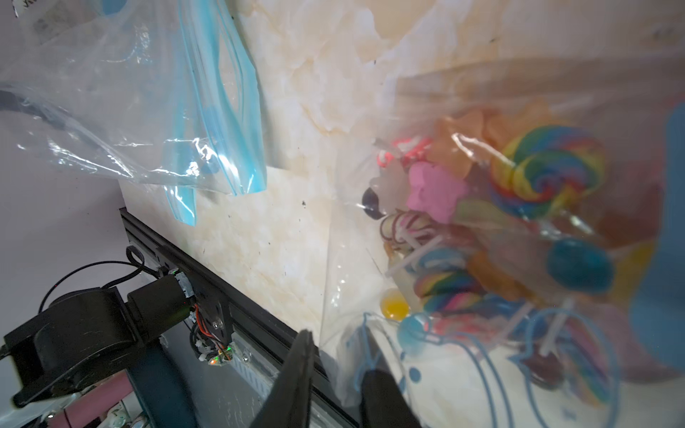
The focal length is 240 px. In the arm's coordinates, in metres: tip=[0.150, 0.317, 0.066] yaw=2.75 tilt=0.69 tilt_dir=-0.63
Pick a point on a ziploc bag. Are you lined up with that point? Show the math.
Ziploc bag: at (165, 79)
Going straight down, the gripper lands at: (393, 283)
Gap right in the picture ≈ -0.171 m
Gap up in the picture ≈ 0.106 m
Picture right, in the arm's axes = (cos(yaw), sin(yaw)) = (cos(2.75), sin(2.75)) = (-0.924, 0.382)
Picture up, in the arm's axes = (-sin(yaw), cos(yaw)) = (-0.382, -0.924)
Move = gap right * picture right + gap up * picture up = -0.171 * (-0.924, 0.382) + 0.106 * (-0.382, -0.924) = (0.118, -0.163) m
Goal = tip + move = (0.150, 0.317) + (0.118, -0.163) = (0.268, 0.154) m
Length of the move = sqrt(0.118^2 + (-0.163)^2) = 0.201 m
Lined up (within 0.02 m)? 0.201 >= 0.02, so no
